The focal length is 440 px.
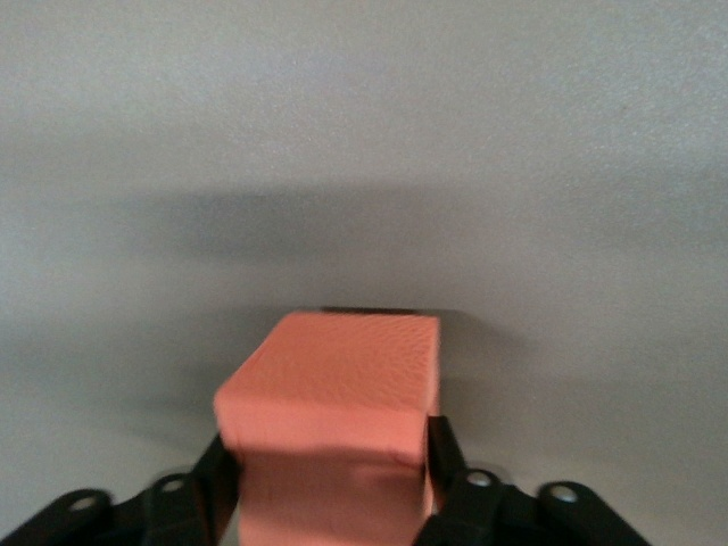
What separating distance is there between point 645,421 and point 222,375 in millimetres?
187

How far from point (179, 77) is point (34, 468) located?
25.3cm

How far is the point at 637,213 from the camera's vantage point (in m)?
0.157

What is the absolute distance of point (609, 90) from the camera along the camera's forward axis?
0.149 metres

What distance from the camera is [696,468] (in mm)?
175

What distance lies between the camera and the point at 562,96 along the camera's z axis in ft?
0.502

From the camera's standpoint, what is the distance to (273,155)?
0.183 metres

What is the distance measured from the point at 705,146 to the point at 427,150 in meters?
0.094

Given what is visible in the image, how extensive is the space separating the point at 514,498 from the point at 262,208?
0.143m

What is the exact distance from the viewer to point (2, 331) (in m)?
0.243

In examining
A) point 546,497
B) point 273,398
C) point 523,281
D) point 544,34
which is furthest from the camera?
point 523,281

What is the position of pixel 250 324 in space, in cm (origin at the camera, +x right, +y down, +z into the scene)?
(-5.4, 2.3, 20.3)

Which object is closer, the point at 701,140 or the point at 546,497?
the point at 546,497

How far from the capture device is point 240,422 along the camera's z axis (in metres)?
0.130

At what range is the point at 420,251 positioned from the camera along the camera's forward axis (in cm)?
17.9

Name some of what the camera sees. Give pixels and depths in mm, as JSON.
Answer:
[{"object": "orange block", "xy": [334, 399], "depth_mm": 126}]

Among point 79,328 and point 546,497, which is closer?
point 546,497

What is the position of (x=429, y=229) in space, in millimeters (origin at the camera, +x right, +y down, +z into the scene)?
(25, -18, 176)
